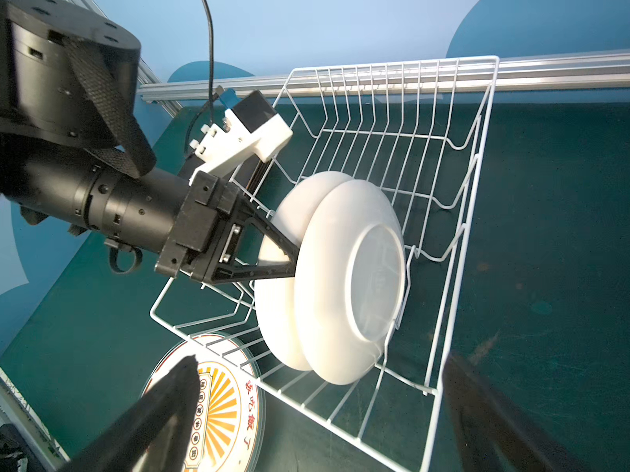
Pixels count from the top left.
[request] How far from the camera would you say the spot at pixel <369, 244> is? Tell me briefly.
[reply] From the viewpoint of this photo, the spot at pixel <369, 244> is 10.8 in away.
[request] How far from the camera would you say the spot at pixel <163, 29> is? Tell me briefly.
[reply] From the viewpoint of this photo, the spot at pixel <163, 29> is 23.0 in away.
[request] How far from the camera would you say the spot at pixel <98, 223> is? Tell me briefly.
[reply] From the viewpoint of this photo, the spot at pixel <98, 223> is 7.0 in away.
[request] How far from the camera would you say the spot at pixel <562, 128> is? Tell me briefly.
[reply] From the viewpoint of this photo, the spot at pixel <562, 128> is 15.2 in away.
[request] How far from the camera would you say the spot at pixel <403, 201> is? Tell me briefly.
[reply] From the viewpoint of this photo, the spot at pixel <403, 201> is 16.3 in away.
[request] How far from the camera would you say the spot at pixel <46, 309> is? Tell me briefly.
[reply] From the viewpoint of this photo, the spot at pixel <46, 309> is 23.3 in away.
